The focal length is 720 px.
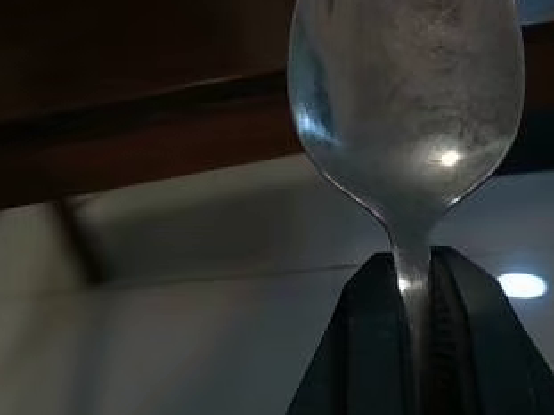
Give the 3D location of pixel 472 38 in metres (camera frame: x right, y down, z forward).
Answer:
(0.032, -0.027, 0.114)

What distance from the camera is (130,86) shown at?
15.10 inches

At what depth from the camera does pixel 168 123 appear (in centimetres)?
37.9

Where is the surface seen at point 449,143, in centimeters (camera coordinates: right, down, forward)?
(2.7, -1.0, 11.3)

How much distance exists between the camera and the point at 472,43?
0.114 metres

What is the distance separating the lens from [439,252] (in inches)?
3.87

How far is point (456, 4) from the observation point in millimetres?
116

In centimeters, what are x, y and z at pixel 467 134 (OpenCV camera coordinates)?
(3.0, -1.2, 11.2)

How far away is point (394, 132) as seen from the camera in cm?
11.5

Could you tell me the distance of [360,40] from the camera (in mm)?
120

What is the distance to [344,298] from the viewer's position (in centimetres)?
9.4

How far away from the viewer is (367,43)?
0.391ft
